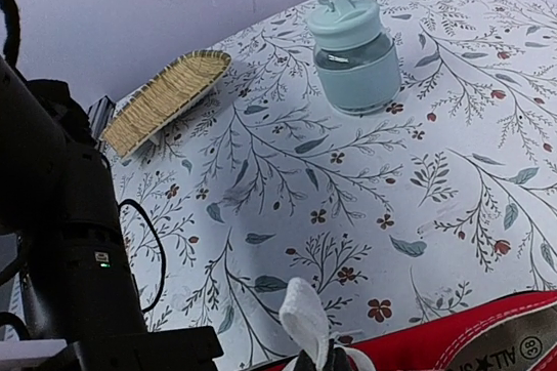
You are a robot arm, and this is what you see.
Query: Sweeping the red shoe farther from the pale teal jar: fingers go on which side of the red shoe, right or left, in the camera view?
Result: left
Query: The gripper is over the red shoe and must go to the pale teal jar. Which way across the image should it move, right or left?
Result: left
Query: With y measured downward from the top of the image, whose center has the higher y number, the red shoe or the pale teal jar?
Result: the red shoe
